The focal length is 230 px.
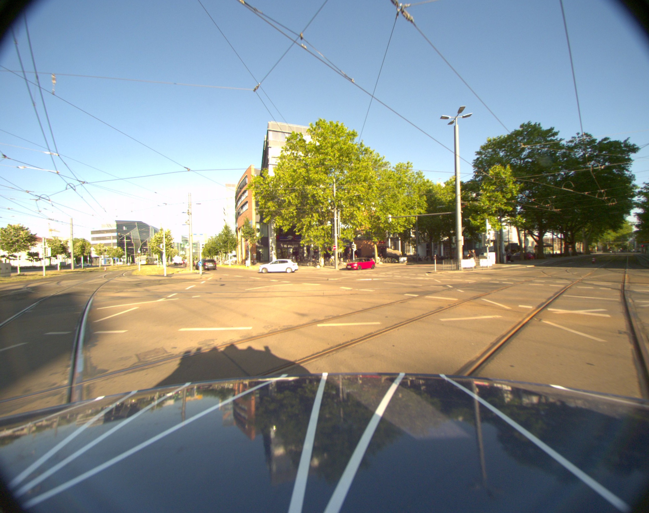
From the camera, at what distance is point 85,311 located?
796 cm

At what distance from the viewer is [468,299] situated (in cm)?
837

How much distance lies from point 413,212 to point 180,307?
126ft

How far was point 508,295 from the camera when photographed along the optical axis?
8.97 metres

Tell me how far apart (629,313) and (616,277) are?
1319 centimetres

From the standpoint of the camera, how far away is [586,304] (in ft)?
23.7

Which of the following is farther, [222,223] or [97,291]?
[222,223]

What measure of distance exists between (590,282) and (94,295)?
2576cm

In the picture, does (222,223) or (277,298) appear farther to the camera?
(222,223)

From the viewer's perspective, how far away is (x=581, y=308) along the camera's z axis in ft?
22.5

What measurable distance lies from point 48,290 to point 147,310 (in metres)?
12.7

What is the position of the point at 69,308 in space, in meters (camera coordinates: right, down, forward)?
(-9.27, 1.80, 8.24)

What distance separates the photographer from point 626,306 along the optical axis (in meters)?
6.96

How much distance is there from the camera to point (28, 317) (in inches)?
283

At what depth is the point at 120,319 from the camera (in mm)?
6523

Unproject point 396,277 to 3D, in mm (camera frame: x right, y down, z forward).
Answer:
(5307, 1353, 17164)

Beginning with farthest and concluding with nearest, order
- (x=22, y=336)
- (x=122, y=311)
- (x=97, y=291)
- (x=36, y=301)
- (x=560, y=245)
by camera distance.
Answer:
1. (x=560, y=245)
2. (x=97, y=291)
3. (x=36, y=301)
4. (x=122, y=311)
5. (x=22, y=336)

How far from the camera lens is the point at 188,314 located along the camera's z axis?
274 inches

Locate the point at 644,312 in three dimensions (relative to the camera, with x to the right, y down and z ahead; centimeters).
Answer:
(862, 145, 616)

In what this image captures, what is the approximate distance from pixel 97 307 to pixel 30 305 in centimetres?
345

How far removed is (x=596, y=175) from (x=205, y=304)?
47.7 m

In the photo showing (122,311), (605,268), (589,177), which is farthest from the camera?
(589,177)

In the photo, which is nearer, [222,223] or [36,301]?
[36,301]
